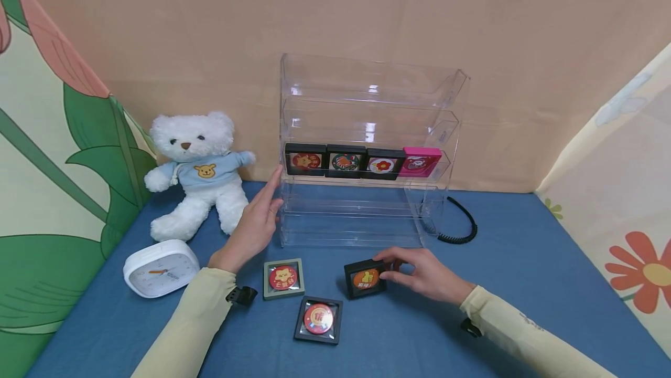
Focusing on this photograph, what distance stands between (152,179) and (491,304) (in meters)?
0.638

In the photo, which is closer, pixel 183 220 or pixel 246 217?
pixel 246 217

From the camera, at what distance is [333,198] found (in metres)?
0.623

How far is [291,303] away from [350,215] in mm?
244

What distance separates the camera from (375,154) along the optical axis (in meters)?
0.438

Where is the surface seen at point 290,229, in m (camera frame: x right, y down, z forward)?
(-0.109, 0.100, 0.547)

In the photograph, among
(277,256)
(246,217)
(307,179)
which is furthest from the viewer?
(307,179)

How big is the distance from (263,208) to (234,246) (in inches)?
2.91

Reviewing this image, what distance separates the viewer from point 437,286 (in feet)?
1.266

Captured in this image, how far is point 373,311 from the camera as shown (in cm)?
44.1

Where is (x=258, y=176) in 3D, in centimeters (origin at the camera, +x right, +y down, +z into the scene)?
(-20.4, -3.5, 62.5)

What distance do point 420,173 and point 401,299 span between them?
0.269 m

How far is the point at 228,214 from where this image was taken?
49.8 cm

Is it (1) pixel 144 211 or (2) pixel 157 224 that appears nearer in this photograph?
(2) pixel 157 224

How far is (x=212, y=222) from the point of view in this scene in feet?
1.744

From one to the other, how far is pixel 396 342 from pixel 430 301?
0.103 meters

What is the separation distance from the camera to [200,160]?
507mm

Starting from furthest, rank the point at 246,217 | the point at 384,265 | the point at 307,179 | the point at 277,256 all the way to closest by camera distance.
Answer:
the point at 307,179
the point at 277,256
the point at 384,265
the point at 246,217

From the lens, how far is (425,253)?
1.344 feet

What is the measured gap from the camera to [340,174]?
476mm

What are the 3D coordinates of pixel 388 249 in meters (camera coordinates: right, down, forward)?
(0.081, 0.113, 0.417)

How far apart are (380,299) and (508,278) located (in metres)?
0.267
